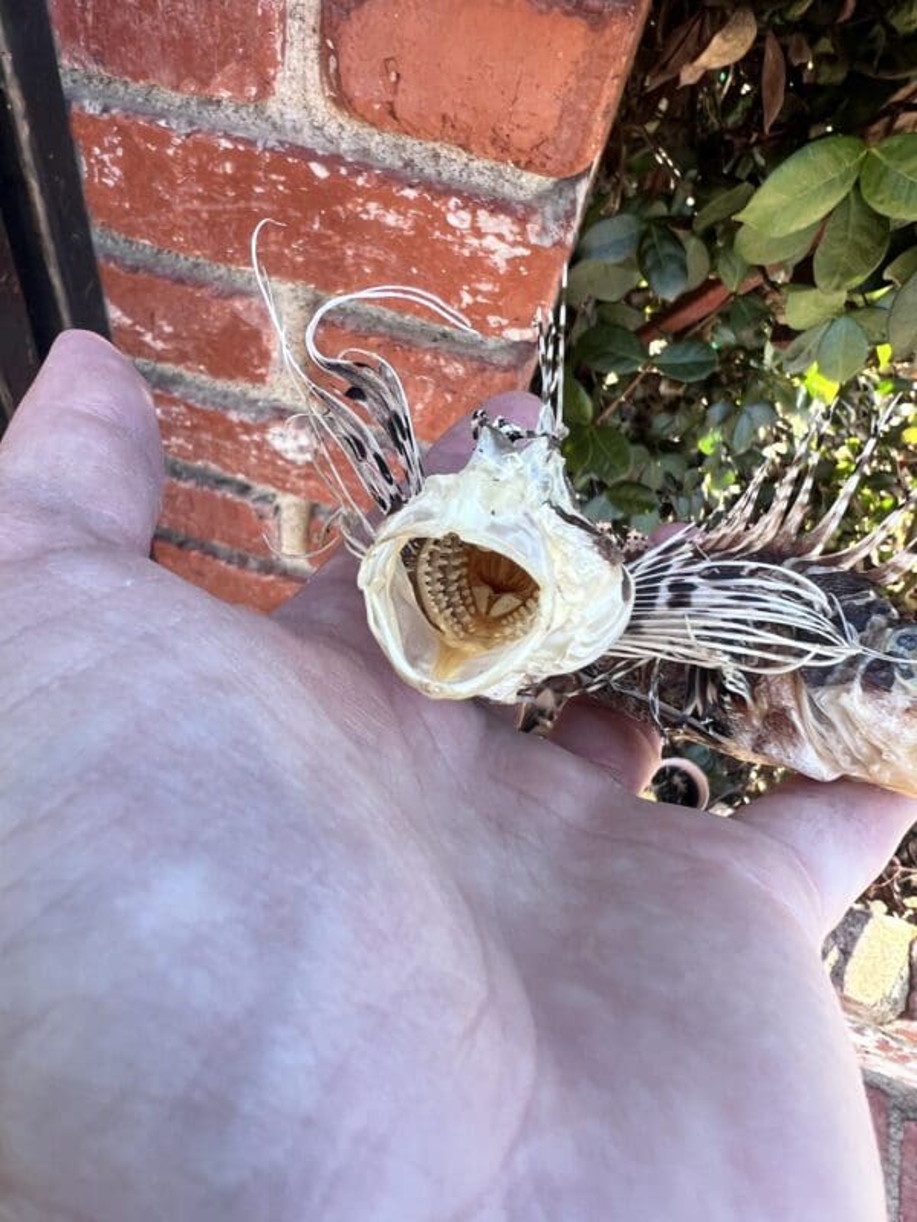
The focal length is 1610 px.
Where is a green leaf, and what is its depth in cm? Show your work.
Location: (806, 185)
Opposite edges: (754, 226), (862, 142)
Apparent size = sqrt((862 - 754)**2 + (226 - 142)**2) = 137 px
True size ~ 4.9 cm
Depth = focal length * true size / apparent size = 1610 * 4.9 / 137 = 57.6 cm
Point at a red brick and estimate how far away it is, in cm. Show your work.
Location: (320, 220)
Opposite edges: (86, 161), (558, 275)
Apparent size = sqrt((558 - 86)**2 + (275 - 161)**2) = 486 px
True size ~ 19.3 cm
Depth = focal length * true size / apparent size = 1610 * 19.3 / 486 = 63.9 cm
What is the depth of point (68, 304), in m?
0.725
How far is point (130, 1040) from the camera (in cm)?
44.7
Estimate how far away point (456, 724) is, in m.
0.609
